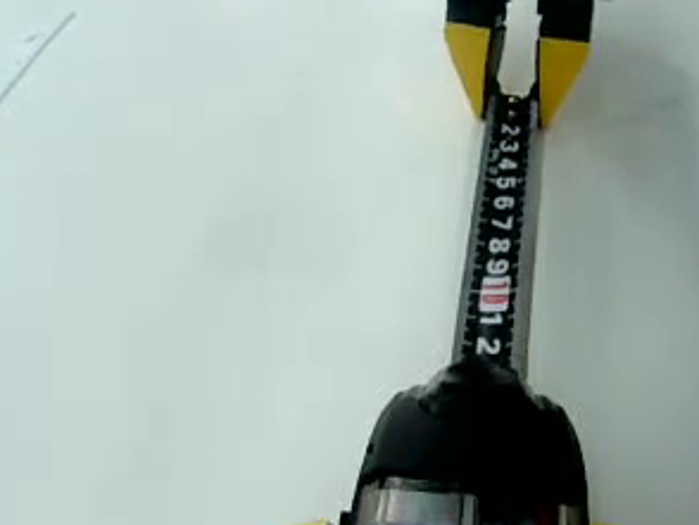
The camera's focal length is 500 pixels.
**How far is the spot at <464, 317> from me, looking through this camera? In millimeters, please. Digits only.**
171

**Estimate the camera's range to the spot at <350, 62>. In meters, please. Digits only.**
0.267

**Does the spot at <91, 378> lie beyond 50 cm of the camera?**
no

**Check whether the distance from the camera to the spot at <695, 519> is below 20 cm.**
yes

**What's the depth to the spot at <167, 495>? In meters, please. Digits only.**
0.163

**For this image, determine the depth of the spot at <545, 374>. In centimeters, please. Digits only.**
16.2

